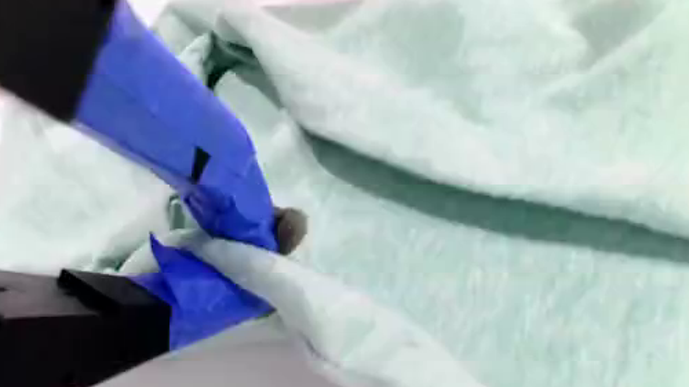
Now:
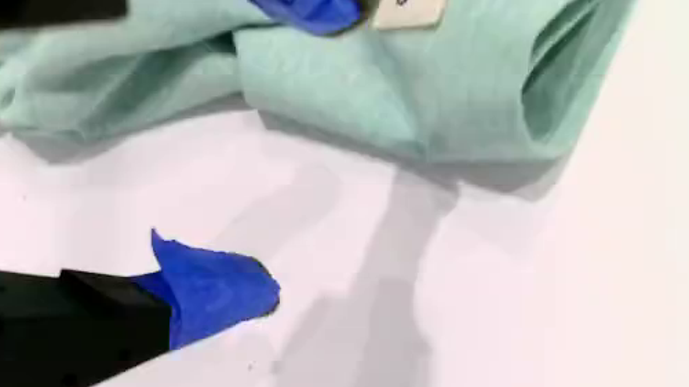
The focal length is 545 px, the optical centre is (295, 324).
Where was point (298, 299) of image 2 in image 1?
out of view
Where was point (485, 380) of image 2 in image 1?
out of view
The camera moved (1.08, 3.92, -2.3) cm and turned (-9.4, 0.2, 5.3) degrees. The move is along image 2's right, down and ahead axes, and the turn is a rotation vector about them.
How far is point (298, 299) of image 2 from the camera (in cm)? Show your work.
Same point in image 1: out of view, so can't triangulate
Depth ≈ 15.3 cm
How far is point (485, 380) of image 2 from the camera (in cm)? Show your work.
Same point in image 1: out of view, so can't triangulate
Depth ≈ 12.2 cm
